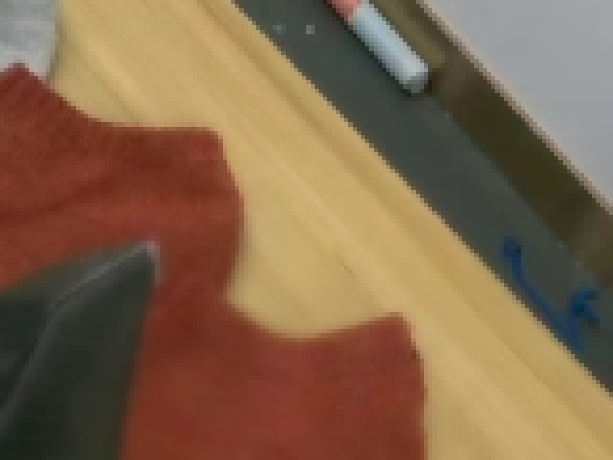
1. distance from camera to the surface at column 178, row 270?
Approx. 26.8 cm
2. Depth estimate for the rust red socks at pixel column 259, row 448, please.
Approx. 24.2 cm
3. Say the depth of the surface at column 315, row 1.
Approx. 129.8 cm
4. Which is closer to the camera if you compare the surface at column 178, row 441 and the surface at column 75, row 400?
The surface at column 75, row 400
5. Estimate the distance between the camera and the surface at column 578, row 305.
Approx. 117.3 cm
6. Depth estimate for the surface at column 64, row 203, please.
Approx. 27.7 cm
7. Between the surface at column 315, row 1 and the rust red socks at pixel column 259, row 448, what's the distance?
Approx. 113.0 cm
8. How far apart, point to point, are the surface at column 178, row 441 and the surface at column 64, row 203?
Approx. 8.5 cm
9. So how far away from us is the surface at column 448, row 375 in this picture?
Approx. 26.8 cm
